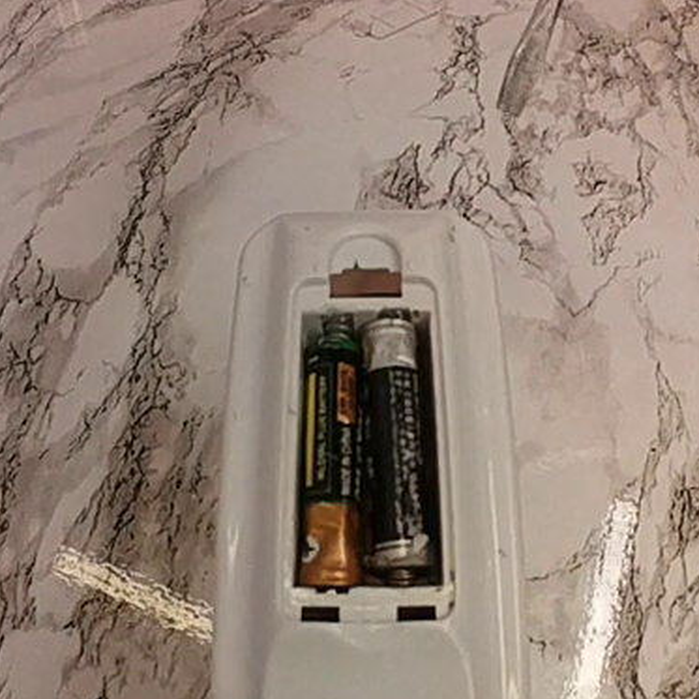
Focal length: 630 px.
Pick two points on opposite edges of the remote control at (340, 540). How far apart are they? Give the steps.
True size ≈ 4.5 cm
Opposite edges: (218, 540), (516, 540)
Size in pixels = 516 - 218 = 298 px
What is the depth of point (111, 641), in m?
0.186
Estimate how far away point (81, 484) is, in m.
0.205
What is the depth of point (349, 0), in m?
0.331
